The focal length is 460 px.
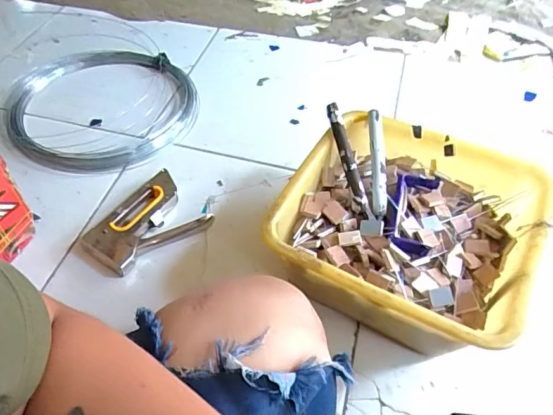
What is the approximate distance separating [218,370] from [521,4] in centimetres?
142.6

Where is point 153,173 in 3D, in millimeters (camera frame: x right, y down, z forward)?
(-195, -52, 707)

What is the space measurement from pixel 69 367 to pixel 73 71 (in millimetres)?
762

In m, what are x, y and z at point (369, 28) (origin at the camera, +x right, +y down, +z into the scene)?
(0.241, -0.479, 1.300)

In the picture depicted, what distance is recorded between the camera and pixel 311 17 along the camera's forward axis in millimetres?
1424

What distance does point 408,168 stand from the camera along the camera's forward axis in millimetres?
650

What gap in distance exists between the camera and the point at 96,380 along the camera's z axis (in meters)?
0.251

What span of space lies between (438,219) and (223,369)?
35.2cm

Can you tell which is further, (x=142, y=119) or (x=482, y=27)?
(x=482, y=27)

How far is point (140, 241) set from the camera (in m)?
0.616

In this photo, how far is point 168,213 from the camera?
658 millimetres

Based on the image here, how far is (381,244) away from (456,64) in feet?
2.403

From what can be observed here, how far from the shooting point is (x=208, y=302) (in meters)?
0.409

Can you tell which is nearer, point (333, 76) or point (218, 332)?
point (218, 332)

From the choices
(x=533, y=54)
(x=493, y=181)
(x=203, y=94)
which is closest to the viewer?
(x=493, y=181)

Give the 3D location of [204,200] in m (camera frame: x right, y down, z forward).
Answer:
(-0.112, -0.010, 0.693)

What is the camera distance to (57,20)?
103.9 cm

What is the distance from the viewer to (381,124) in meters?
0.633

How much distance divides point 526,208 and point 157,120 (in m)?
0.564

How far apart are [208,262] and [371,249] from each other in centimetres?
21.1

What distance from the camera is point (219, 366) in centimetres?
35.5

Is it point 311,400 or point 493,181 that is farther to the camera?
point 493,181

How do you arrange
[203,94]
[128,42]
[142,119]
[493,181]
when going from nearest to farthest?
[493,181], [142,119], [203,94], [128,42]
